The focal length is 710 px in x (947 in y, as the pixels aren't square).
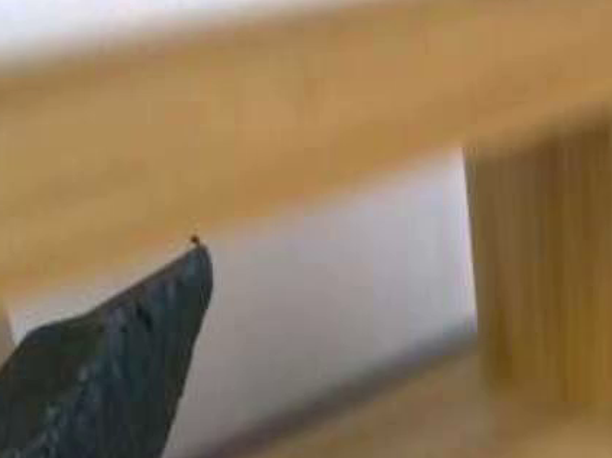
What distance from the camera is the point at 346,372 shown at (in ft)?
3.331

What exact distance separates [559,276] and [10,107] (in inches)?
23.28

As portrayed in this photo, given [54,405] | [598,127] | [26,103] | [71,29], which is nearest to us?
[54,405]

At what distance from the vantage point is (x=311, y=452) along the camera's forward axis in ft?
2.797

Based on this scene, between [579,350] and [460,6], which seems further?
[579,350]

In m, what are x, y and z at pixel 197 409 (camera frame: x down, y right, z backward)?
(0.178, -0.136, -0.950)

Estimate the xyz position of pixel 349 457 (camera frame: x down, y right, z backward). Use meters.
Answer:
(0.202, 0.053, -0.823)

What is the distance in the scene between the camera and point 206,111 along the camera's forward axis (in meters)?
0.418

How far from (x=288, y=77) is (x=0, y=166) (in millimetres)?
154

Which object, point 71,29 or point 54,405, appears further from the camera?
point 71,29

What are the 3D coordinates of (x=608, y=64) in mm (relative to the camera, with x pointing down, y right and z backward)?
(-95, 229, -504)

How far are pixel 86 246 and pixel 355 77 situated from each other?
0.171 meters

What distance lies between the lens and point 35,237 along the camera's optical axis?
15.73 inches

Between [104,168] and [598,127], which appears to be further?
[598,127]

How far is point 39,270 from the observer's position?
1.318 ft

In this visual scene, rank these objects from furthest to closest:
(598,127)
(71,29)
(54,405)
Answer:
(71,29) > (598,127) > (54,405)

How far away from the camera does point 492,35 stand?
47.0 centimetres

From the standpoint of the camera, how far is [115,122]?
0.405 metres

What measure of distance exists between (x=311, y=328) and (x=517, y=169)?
33.6 centimetres

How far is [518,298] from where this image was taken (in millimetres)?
861

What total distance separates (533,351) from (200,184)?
0.566 meters

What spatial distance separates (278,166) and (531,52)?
0.192 m

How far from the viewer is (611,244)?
2.224 ft
